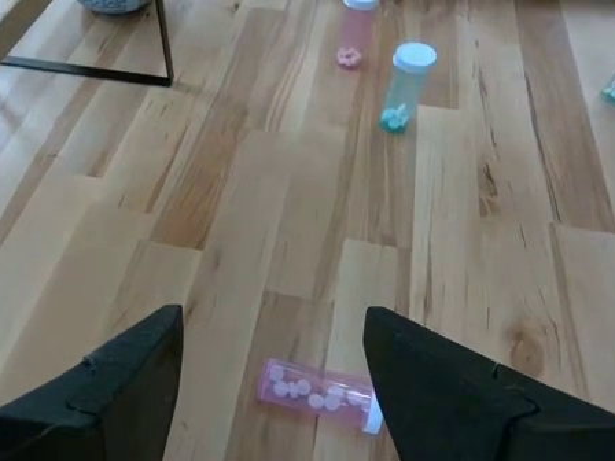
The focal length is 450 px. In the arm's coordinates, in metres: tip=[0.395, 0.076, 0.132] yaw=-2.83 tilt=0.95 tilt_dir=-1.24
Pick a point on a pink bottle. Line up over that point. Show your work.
Pink bottle: pixel (331, 395)
Going straight down, the gripper lands at: (272, 446)
Offset right in the picture ≈ 0.033 m
Offset up in the picture ≈ 0.024 m
Picture right, in the arm's axes = (cos(yaw), sin(yaw)) = (cos(-2.83), sin(-2.83)) = (-0.952, -0.307)
Picture up, in the arm's axes = (-sin(yaw), cos(yaw)) = (0.307, -0.952)
Move = offset right × picture right + offset up × picture up = 0.033 × (-0.952, -0.307) + 0.024 × (0.307, -0.952) = (-0.024, -0.033) m
New position = tip + move = (0.395, 0.076) + (-0.024, -0.033) = (0.371, 0.043) m
Length of the move = √((-0.024)² + (-0.033)²) = 0.041 m
Lined up already (within 0.02 m)? 0.041 ≥ 0.02, so no
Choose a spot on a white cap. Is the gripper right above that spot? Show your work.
White cap: pixel (413, 59)
Going straight down, the gripper lands at: (272, 446)
Offset right in the picture ≈ 0.104 m
Offset up in the picture ≈ 0.228 m
Picture right, in the arm's axes = (cos(yaw), sin(yaw)) = (cos(-2.83), sin(-2.83)) = (-0.952, -0.307)
Picture up, in the arm's axes = (-sin(yaw), cos(yaw)) = (0.307, -0.952)
Move = offset right × picture right + offset up × picture up = 0.104 × (-0.952, -0.307) + 0.228 × (0.307, -0.952) = (-0.029, -0.249) m
New position = tip + move = (0.395, 0.076) + (-0.029, -0.249) = (0.366, -0.173) m
Length of the move = √((-0.029)² + (-0.249)²) = 0.251 m
Lined up (within 0.02 m)? 0.251 ≥ 0.02, so no
